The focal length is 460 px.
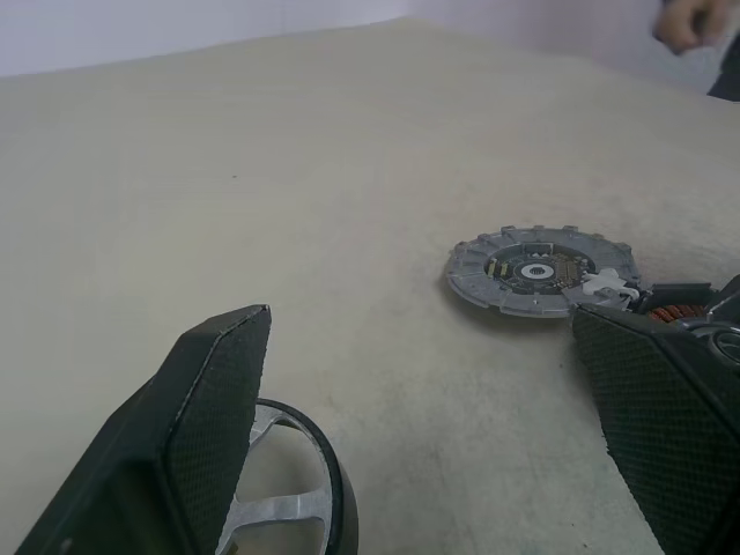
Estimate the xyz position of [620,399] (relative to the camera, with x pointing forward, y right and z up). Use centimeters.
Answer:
(8.3, 4.5, -2.2)

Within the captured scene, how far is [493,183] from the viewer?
336 mm

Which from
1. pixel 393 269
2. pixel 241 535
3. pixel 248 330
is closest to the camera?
pixel 248 330

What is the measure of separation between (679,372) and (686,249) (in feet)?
0.823

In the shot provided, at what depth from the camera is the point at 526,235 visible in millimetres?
247

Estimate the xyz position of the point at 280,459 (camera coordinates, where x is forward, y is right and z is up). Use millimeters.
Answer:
(155, -31, -61)

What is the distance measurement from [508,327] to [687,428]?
15.2 cm

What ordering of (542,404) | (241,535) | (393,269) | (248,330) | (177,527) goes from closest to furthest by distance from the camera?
(177,527) → (248,330) → (241,535) → (542,404) → (393,269)

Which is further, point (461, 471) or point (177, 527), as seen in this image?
point (461, 471)

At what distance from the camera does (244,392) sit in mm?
85

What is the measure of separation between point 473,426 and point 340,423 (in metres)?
0.051

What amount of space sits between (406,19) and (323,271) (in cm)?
79.9

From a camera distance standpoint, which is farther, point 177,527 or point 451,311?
point 451,311

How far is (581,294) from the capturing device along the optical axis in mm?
198

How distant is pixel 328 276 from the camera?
0.245 m

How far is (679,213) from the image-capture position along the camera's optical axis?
0.304m

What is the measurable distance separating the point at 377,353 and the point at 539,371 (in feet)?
0.229

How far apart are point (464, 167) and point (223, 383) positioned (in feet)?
1.043

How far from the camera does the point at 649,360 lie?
0.074 meters

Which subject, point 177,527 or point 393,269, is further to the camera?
point 393,269

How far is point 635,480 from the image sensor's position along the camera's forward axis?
0.257ft

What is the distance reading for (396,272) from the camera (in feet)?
0.818

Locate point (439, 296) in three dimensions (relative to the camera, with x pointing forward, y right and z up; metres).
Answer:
(0.234, 0.035, -0.008)
